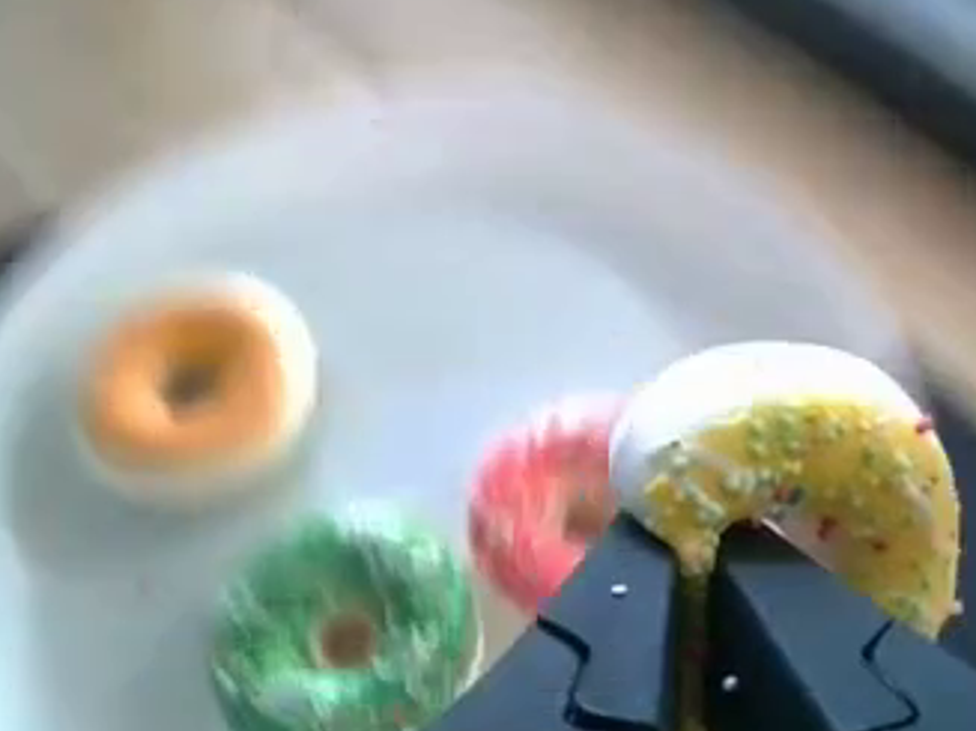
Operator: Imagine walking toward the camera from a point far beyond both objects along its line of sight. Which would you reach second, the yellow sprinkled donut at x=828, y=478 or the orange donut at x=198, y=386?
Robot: the yellow sprinkled donut
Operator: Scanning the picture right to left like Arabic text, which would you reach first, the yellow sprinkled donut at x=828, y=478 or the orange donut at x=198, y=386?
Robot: the yellow sprinkled donut
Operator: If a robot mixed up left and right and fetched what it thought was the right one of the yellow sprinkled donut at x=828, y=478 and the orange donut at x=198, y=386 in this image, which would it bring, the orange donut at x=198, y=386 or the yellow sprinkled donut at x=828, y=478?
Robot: the orange donut
